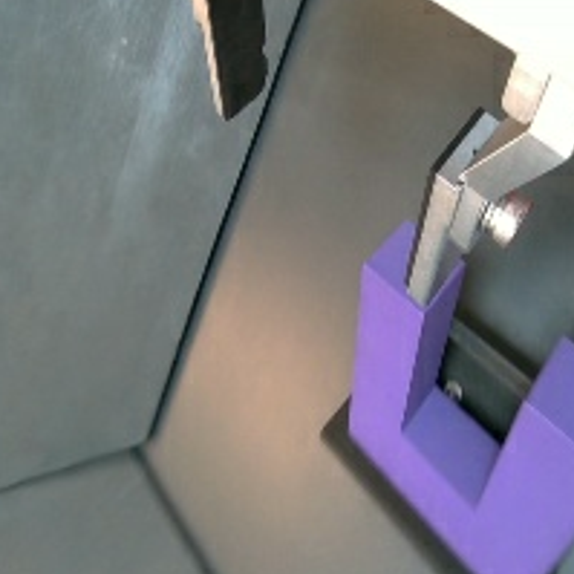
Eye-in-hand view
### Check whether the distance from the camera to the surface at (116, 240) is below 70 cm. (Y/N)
Y

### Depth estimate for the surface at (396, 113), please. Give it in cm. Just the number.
27.6

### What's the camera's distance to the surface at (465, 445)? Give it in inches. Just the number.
8.2

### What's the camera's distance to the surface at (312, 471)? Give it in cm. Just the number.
30.1

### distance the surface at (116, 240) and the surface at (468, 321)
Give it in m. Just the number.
0.255

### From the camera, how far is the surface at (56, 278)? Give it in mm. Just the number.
352

